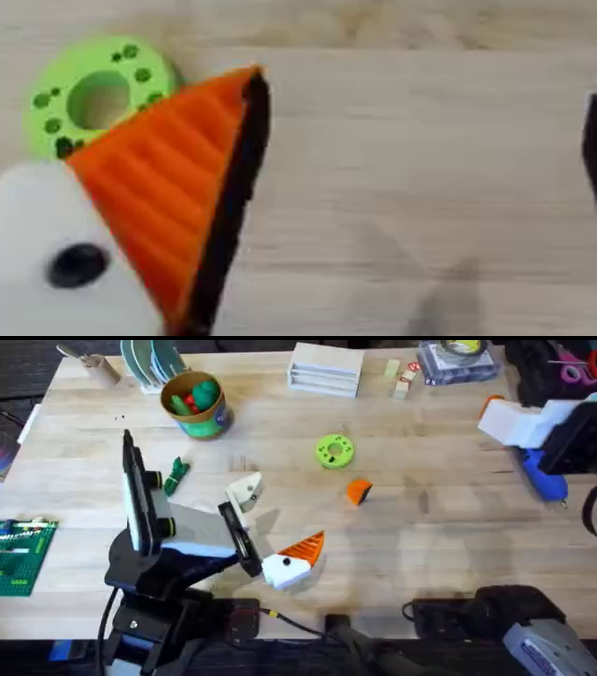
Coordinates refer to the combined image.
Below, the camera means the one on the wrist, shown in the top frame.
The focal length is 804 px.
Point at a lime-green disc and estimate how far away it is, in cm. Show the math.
Pixel: (101, 91)
Edges: (25, 126), (156, 49)
Apparent span = √((156 − 25)² + (126 − 49)²) = 152 px
Real span ≈ 8.5 cm
Depth = focal length × real span / apparent span = 804 × 8.5 / 152 = 45.0 cm
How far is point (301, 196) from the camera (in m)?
0.452
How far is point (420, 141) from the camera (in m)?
0.462
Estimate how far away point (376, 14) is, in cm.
50.1
